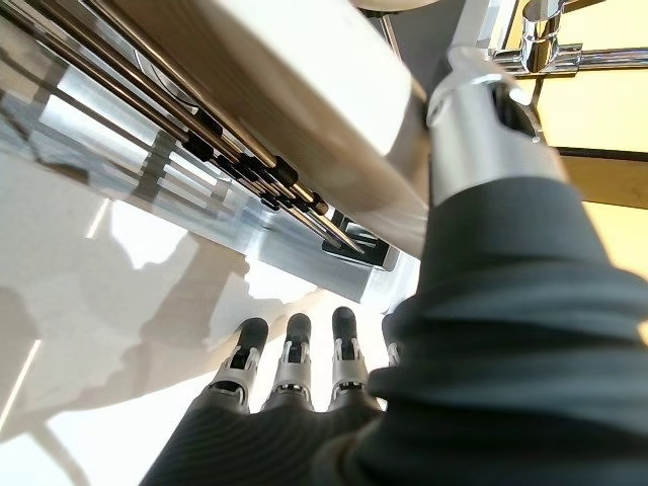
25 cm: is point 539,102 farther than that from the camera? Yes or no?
yes
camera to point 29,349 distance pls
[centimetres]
around 9.6 cm
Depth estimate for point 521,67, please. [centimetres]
around 43.5 cm
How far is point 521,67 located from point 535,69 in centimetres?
around 1.7 cm
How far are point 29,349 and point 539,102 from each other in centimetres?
around 59.2 cm
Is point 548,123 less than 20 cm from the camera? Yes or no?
no
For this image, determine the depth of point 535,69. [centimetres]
around 42.6 cm
